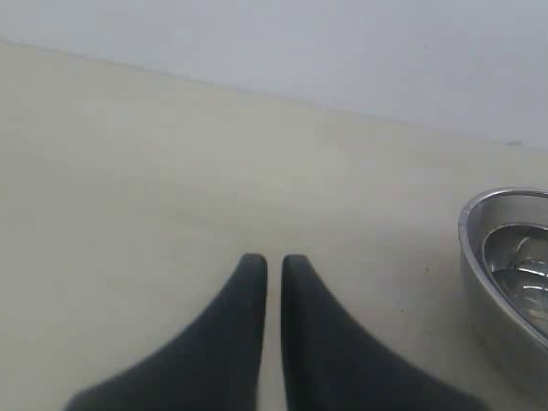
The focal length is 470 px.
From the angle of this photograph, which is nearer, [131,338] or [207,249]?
[131,338]

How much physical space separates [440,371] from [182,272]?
199mm

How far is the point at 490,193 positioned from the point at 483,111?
0.32 meters

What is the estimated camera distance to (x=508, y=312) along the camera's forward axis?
296mm

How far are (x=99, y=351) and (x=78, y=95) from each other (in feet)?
1.25

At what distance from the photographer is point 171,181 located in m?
0.47

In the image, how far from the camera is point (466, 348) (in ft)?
1.18

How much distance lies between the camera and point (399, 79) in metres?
0.66

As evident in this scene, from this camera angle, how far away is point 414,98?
2.204ft

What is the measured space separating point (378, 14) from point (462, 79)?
150 mm

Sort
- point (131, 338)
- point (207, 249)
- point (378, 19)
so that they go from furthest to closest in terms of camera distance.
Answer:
point (378, 19), point (207, 249), point (131, 338)

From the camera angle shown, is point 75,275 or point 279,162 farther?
point 279,162

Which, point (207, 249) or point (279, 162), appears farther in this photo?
point (279, 162)

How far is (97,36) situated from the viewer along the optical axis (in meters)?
0.67

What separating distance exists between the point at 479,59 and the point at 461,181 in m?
0.18

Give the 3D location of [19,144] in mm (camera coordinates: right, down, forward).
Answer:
(-249, -61, 472)

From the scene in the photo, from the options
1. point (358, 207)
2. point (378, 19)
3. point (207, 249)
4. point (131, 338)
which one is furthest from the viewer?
point (378, 19)

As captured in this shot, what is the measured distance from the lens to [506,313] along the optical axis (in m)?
0.30

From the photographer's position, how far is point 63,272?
35.0cm

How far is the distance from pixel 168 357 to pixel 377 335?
299mm

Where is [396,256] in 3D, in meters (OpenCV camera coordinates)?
(0.111, 0.046, 0.434)

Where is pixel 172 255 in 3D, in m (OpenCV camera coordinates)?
(-0.081, 0.039, 0.384)

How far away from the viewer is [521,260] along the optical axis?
0.39 m
